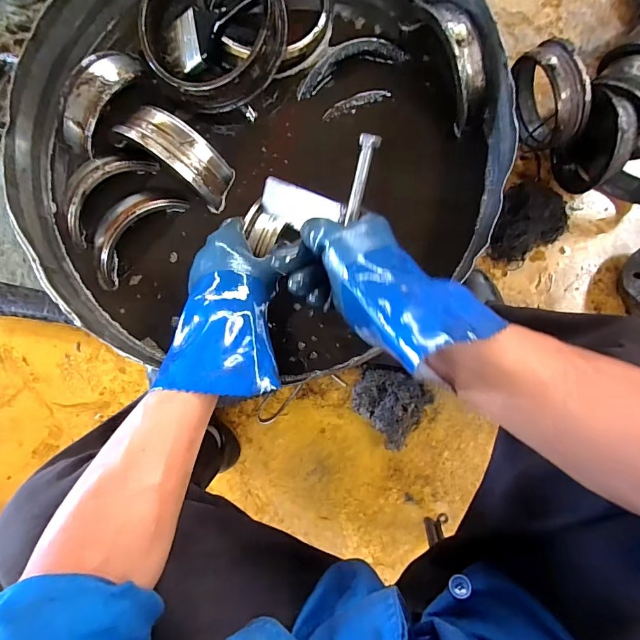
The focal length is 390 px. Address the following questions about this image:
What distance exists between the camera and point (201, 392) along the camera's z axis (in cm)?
33.0

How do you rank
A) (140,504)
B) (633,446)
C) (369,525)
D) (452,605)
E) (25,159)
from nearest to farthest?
(633,446)
(140,504)
(452,605)
(25,159)
(369,525)

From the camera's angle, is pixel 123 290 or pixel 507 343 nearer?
pixel 507 343

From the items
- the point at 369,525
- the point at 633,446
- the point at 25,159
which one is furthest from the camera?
the point at 369,525

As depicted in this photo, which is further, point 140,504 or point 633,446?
point 140,504

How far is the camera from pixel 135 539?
0.935ft

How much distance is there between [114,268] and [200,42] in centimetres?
29.2

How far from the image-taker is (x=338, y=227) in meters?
0.329

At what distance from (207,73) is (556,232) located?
0.725m

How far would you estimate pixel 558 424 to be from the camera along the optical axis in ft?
0.884

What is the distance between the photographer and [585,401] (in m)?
0.256

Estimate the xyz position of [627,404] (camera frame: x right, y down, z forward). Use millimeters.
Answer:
(196, 54, 250)

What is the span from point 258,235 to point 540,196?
2.076ft

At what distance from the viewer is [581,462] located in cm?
27.0

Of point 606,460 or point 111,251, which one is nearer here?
point 606,460

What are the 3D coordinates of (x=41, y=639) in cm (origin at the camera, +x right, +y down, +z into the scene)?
(-16.5, 19.0, 22.8)

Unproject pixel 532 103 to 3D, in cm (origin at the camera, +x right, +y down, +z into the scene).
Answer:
(44.3, -45.2, 82.9)

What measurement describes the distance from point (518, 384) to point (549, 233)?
0.685 metres

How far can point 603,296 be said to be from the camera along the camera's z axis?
2.784 ft

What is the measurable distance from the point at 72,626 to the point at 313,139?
52.0 cm

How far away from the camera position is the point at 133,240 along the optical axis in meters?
0.510

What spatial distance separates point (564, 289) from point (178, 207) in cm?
79.4

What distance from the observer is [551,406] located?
264 mm
